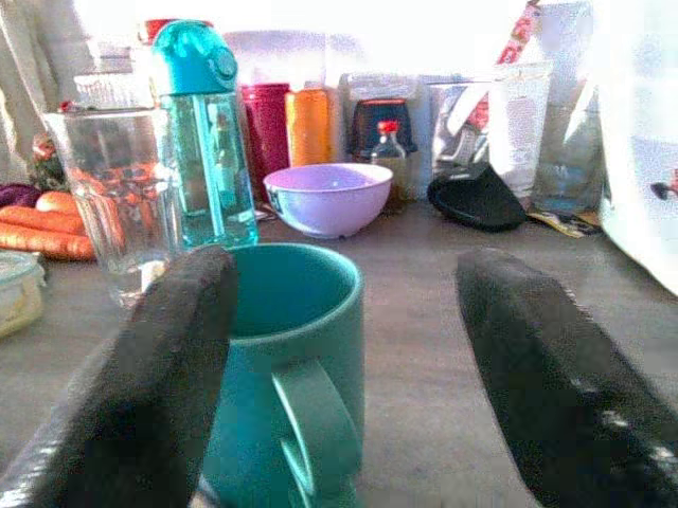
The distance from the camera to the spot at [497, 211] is 46.7 cm.
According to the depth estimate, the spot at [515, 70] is 46.9 cm from the camera.
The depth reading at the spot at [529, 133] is 48.5 cm.
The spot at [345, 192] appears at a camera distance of 42.8 cm.
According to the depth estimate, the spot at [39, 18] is 77.4 cm from the camera.
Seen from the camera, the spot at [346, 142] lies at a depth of 56.9 cm.
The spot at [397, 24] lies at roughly 56.8 cm from the camera.
